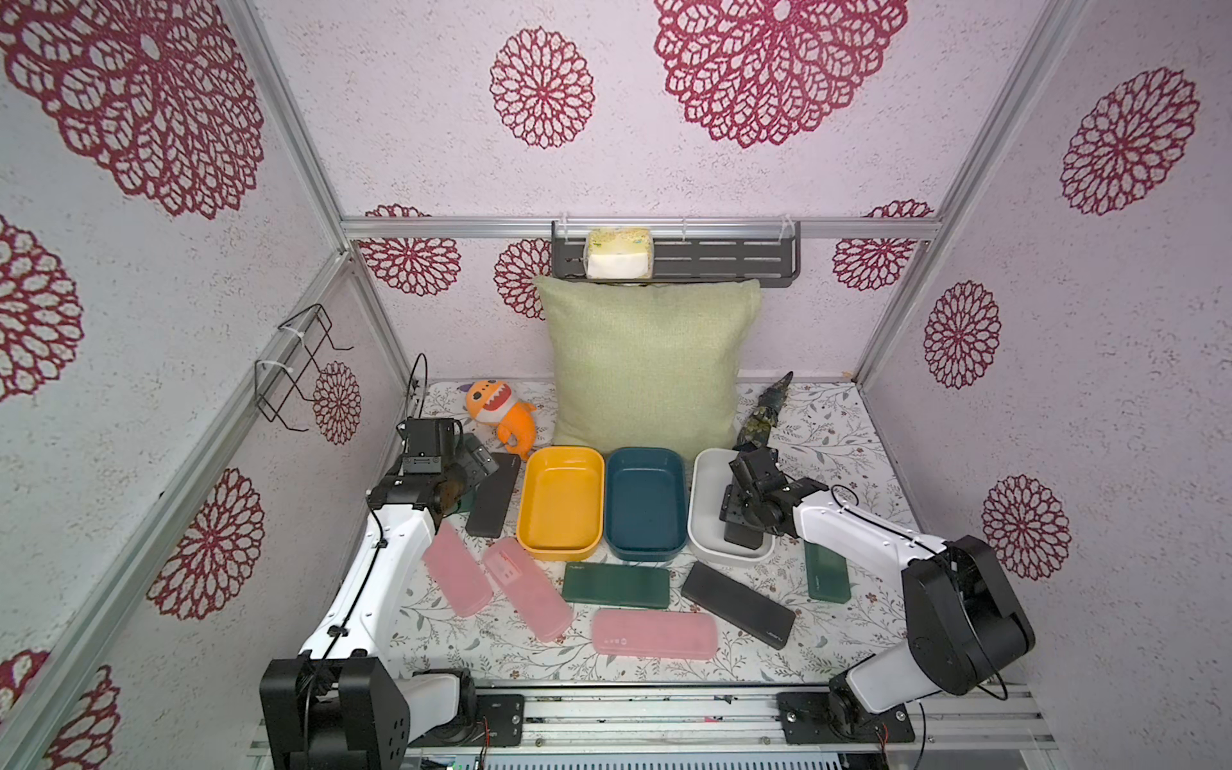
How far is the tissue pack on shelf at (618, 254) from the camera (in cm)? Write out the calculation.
Real size: about 10.4 cm
Opposite edges: (618, 228), (618, 280)
Apparent size = 280 - 228 = 52 px
Focal length: about 480 px
Distance from the camera = focal length * real size / apparent size = 480 * 10.4 / 52 = 96.0 cm
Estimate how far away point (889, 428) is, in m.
1.181
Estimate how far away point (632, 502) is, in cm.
100.3
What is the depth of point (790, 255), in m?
0.951
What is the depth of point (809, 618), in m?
0.862
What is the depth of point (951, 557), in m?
0.488
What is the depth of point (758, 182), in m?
0.905
